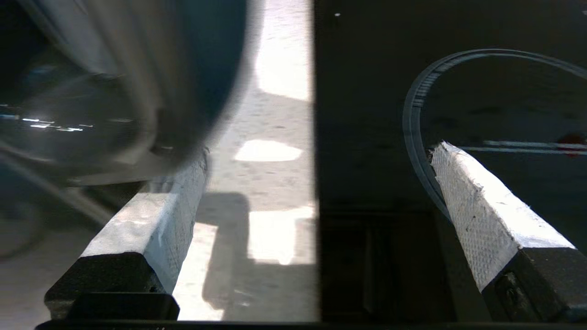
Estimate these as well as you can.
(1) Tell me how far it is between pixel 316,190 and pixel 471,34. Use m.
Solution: 0.218 m
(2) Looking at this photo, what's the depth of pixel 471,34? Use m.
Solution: 0.268 m
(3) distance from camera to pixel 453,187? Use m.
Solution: 0.109 m
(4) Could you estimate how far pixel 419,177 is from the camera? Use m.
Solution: 0.190 m
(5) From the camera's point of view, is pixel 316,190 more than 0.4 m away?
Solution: No
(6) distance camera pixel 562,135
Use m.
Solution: 0.214 m
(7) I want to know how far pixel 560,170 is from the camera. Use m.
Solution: 0.198 m
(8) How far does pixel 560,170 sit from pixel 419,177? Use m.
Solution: 0.100 m
